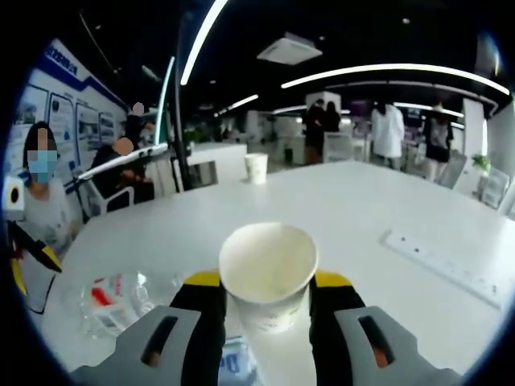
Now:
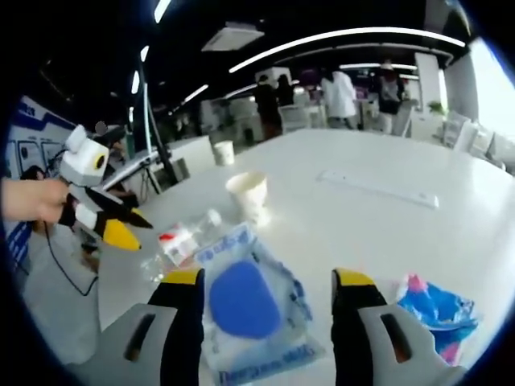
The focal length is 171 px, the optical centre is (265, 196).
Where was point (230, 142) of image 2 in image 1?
[264, 156]
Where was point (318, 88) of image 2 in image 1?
[366, 121]
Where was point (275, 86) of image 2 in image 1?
[324, 110]
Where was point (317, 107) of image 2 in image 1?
[363, 141]
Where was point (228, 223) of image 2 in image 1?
hidden
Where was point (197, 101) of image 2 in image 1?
[245, 110]
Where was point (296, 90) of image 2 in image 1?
[343, 119]
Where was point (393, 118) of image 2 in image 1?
[439, 166]
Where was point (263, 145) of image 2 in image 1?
[303, 171]
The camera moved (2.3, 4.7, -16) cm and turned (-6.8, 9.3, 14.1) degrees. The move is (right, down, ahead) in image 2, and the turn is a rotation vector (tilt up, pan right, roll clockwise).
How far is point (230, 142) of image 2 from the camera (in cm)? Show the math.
Match in image 1: (264, 156)
Lens distortion: small
Without the rotation = (264, 156) rotated by (6.8, -9.3, -14.1) degrees = (223, 138)
Parallax in x = 223 - 230 = -7 px, too small to triangulate
Estimated depth: about 62.4 cm
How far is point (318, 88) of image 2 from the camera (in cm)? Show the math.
Match in image 1: (366, 121)
Lens distortion: too large to triangulate
Estimated depth: about 275.4 cm
